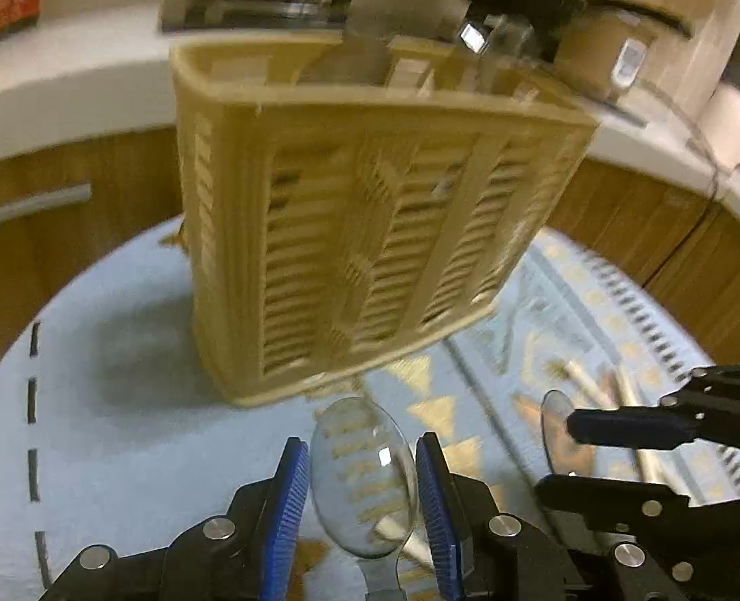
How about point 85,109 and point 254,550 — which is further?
point 85,109

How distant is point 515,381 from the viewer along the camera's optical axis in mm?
230

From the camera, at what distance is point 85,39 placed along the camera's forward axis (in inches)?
9.71

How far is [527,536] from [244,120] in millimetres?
108

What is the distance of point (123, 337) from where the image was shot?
19.4cm

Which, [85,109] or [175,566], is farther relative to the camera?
[85,109]

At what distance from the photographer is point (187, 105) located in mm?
96

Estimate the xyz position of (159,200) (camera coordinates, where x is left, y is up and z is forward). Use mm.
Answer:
(157, 79, 282)

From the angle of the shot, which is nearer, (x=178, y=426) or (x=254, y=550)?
(x=254, y=550)

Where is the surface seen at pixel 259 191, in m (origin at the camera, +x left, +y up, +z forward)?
(0.029, 0.029, 0.106)

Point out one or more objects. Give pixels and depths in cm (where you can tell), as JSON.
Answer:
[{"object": "tan woven utensil basket", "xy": [364, 222], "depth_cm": 13.5}, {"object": "clear plastic spoon", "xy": [364, 480]}, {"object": "round blue patterned mat", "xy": [125, 460], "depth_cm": 15.1}]

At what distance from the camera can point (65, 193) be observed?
0.758 feet

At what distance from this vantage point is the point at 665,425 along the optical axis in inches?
5.31

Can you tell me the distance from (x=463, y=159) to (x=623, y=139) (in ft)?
1.444

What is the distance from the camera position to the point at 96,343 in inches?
7.34

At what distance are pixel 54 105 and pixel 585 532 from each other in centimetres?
38.4

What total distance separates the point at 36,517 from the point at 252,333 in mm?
132

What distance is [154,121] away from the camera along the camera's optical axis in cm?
22.8
